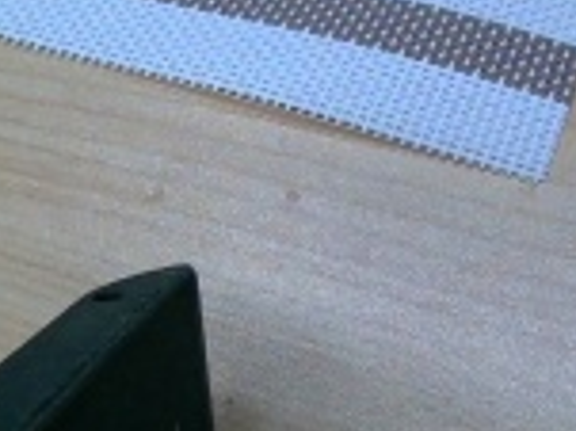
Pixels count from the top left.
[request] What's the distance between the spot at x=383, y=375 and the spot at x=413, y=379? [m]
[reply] 0.004 m
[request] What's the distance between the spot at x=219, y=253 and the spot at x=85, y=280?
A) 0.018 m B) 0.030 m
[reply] A)
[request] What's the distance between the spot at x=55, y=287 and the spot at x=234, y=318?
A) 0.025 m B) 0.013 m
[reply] A)
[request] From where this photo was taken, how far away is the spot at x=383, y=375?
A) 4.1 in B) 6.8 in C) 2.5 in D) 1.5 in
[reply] A)
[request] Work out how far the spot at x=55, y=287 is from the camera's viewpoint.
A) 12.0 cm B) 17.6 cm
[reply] A)
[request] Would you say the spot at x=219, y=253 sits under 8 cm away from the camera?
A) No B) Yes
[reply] A)
